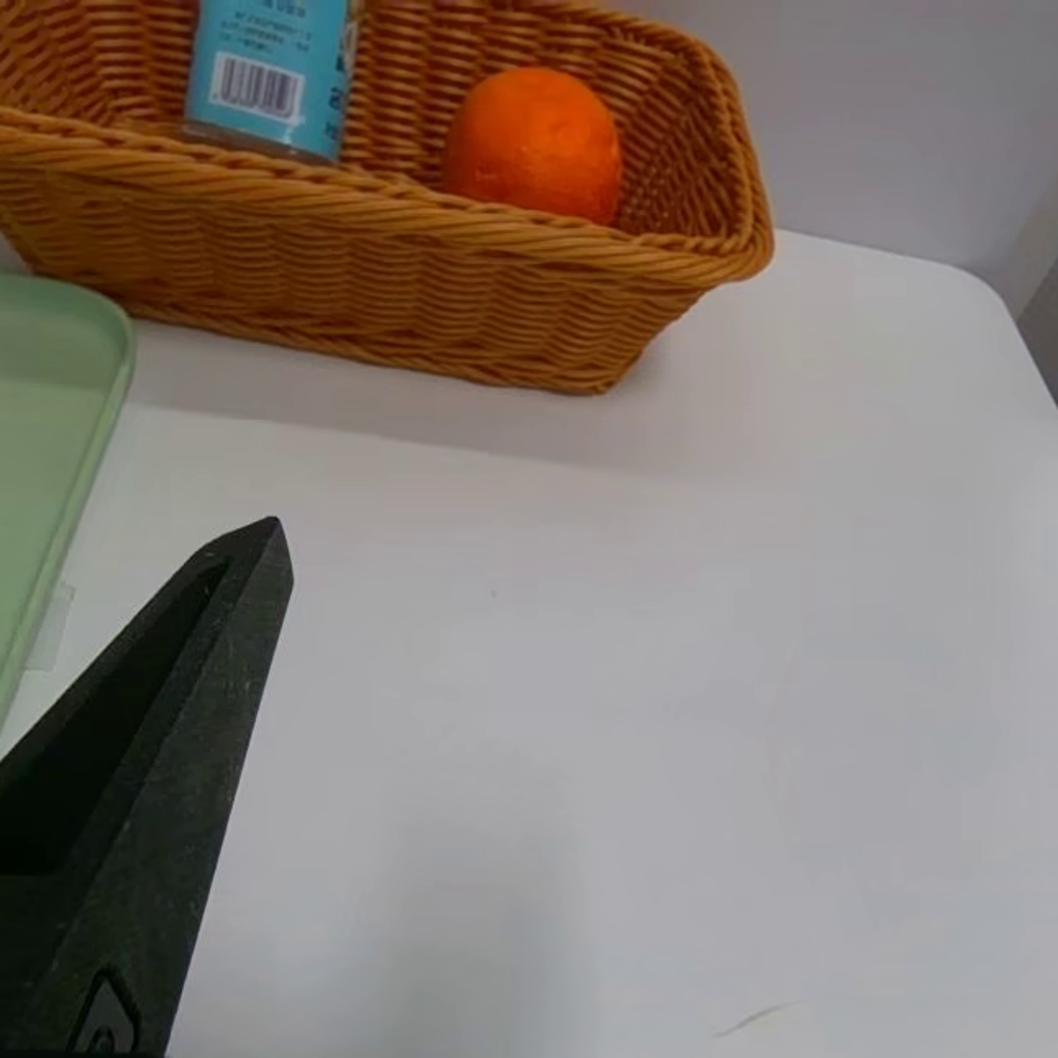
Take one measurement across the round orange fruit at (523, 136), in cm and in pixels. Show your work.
Actual size ≈ 6.5 cm
Opposite edges: (452, 123), (620, 155)
Apparent size = √((620 - 452)² + (155 - 123)²) = 171 px
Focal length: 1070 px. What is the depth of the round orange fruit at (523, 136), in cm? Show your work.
Depth = focal length × actual size / apparent size = 1070 × 6.5 / 171 = 40.7 cm
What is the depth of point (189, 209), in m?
0.340
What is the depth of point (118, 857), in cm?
8.2
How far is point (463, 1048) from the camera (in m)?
0.256
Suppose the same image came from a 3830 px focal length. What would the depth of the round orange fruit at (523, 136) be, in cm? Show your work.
Depth = focal length × actual size / apparent size = 3830 × 6.5 / 171 = 145.6 cm
